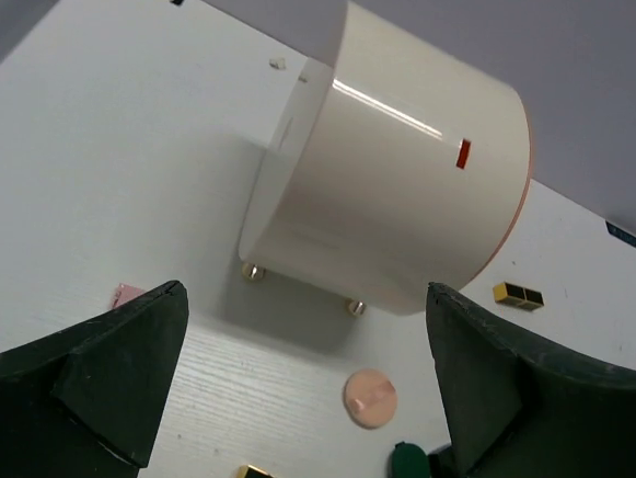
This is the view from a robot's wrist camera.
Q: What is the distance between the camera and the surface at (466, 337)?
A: 0.107m
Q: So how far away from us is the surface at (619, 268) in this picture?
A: 0.798m
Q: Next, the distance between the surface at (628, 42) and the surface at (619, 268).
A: 0.416m
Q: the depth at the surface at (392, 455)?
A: 0.431m
